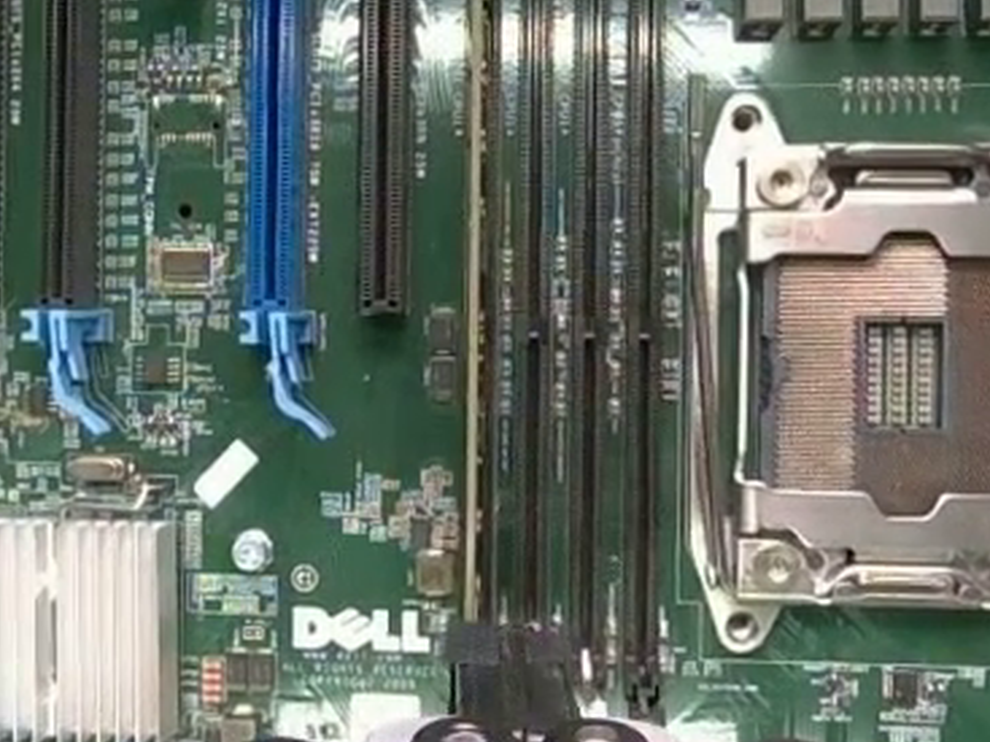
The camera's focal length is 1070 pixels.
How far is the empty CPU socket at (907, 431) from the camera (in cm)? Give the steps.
Real size ≈ 8.3 cm
Edge pixels: (904, 147), (910, 609)
Size in the image = sqrt((910 - 904)^2 + (609 - 147)^2) = 462 px
Distance = focal length * real size / size in the image = 1070 * 8.3 / 462 = 19.2 cm
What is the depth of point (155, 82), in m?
0.207
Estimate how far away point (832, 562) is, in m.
0.193
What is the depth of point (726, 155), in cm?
19.7
